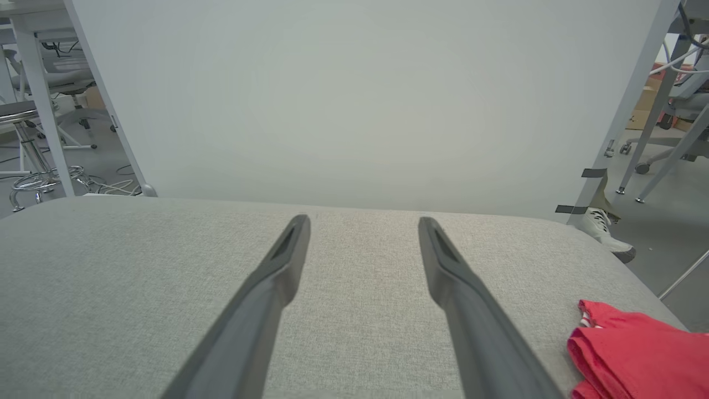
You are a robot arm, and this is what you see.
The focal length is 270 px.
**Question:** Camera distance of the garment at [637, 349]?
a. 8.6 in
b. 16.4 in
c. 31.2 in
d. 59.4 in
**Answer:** a. 8.6 in

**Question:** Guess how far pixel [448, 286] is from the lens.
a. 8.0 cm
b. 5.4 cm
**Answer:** a. 8.0 cm

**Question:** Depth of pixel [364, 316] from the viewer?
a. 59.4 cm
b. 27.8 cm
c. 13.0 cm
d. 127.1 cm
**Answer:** b. 27.8 cm

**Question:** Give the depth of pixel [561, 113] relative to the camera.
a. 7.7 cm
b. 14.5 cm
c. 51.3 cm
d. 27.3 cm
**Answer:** c. 51.3 cm

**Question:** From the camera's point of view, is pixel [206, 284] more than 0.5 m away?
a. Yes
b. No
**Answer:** b. No

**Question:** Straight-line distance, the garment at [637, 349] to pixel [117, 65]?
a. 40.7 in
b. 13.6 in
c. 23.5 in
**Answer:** a. 40.7 in

